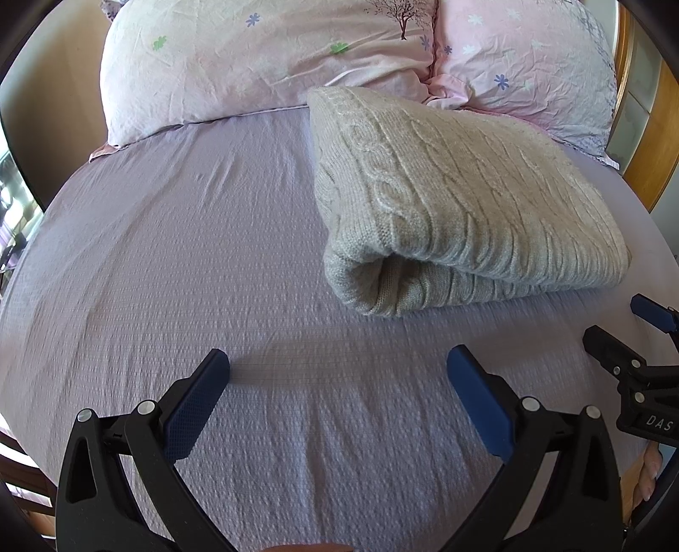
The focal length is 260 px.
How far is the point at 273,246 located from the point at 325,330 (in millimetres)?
61

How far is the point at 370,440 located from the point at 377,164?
0.359 feet

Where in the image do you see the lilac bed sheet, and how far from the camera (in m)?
[170, 263], 0.142 m

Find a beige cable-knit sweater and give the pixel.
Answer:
[458,200]

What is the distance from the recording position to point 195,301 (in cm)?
12.7

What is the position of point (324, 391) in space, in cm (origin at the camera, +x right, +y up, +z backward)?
(-0.6, -4.9, -10.3)

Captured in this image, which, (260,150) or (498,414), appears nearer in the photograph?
(498,414)

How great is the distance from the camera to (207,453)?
0.08 meters

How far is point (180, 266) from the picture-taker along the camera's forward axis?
141 millimetres

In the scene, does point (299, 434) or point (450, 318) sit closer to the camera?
point (299, 434)

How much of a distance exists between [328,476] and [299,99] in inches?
14.32

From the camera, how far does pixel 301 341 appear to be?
0.12 meters

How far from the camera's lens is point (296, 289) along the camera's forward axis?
13.2 cm

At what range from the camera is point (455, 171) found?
0.10m

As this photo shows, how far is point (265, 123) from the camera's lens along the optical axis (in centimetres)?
25.7

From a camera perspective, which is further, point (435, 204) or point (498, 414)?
point (435, 204)

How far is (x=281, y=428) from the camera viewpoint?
0.09m

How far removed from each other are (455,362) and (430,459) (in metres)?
0.04

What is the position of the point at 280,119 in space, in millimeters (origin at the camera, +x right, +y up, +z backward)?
(-68, 182, -261)
